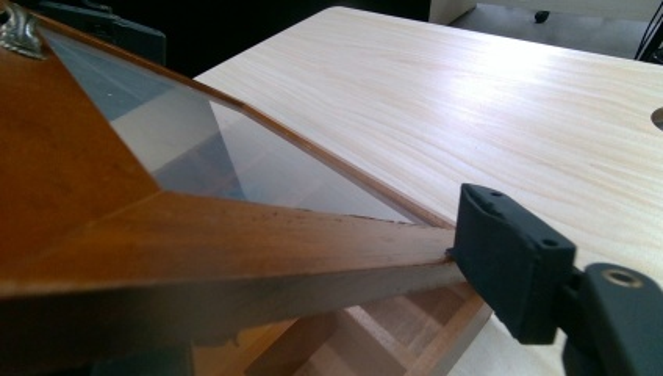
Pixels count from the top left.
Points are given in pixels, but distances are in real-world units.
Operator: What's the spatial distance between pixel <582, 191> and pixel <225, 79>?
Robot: Around 46.9 centimeters, point to point.
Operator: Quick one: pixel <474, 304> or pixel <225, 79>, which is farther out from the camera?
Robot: Pixel <225, 79> sits farther back.
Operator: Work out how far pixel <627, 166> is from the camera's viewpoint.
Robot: Approximately 26.6 centimeters.
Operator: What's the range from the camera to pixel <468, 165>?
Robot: I'd say 29.9 centimeters.
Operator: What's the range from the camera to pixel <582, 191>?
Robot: It's about 25.9 centimeters away.
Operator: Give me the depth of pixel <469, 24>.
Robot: It's about 173.2 centimeters away.
